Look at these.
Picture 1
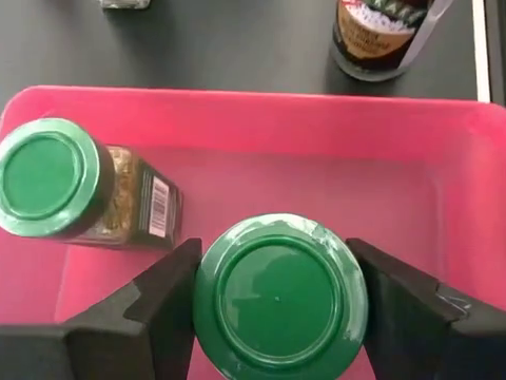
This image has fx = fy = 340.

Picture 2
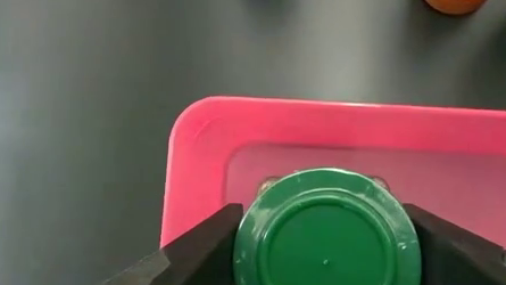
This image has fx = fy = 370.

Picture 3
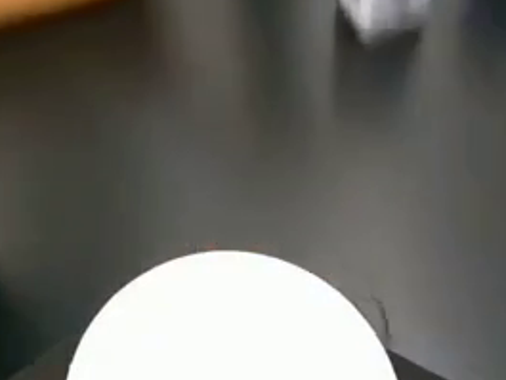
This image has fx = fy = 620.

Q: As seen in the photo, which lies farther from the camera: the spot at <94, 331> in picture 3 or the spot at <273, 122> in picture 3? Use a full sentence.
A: Ranking the spot at <94, 331> in picture 3 and the spot at <273, 122> in picture 3 by depth, the farther comes out as the spot at <273, 122> in picture 3.
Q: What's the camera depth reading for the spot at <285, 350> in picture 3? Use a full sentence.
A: The camera depth at the spot at <285, 350> in picture 3 is 3.1 inches.
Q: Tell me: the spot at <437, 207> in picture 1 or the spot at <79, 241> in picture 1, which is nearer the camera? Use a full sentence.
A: Depth-wise, of the spot at <437, 207> in picture 1 and the spot at <79, 241> in picture 1, the nearer is the spot at <79, 241> in picture 1.
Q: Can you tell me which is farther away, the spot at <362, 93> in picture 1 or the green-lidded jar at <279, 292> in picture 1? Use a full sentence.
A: Comparing the green-lidded jar at <279, 292> in picture 1 and the spot at <362, 93> in picture 1, the more distant object is the spot at <362, 93> in picture 1.
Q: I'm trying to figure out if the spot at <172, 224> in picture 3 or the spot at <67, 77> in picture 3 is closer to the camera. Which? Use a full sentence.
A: When the spot at <172, 224> in picture 3 and the spot at <67, 77> in picture 3 are compared by distance to the camera, the closer is the spot at <172, 224> in picture 3.
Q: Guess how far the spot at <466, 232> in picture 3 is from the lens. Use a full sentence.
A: The distance from the camera to the spot at <466, 232> in picture 3 is 12.8 inches.
